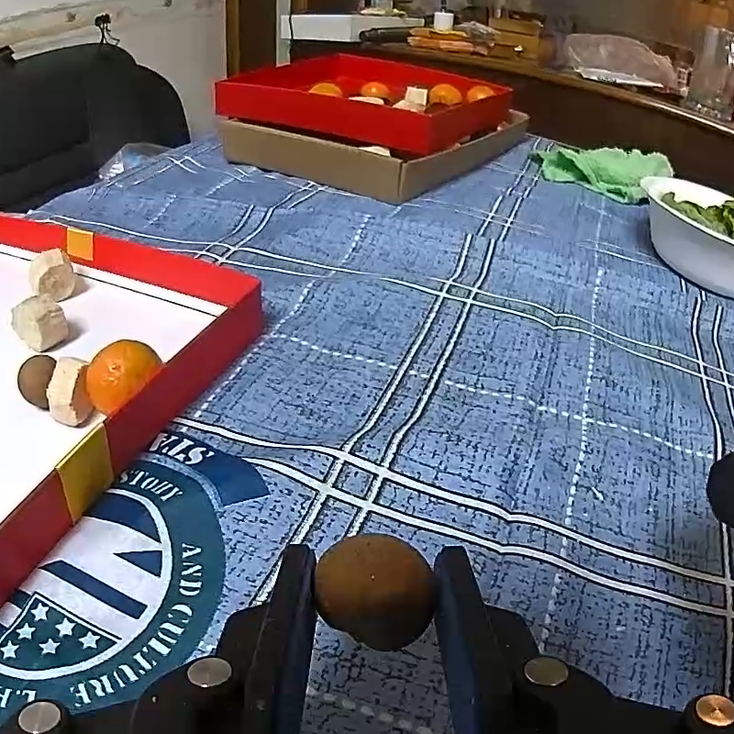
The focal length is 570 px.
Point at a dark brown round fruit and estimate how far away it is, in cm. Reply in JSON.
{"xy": [372, 583], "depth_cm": 10.6}
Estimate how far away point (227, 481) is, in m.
0.197
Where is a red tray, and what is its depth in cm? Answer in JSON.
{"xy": [265, 94], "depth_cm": 44.9}
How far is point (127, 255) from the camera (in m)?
0.288
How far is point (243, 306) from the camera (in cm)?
25.2
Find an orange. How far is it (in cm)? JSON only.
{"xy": [122, 368], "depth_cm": 20.2}
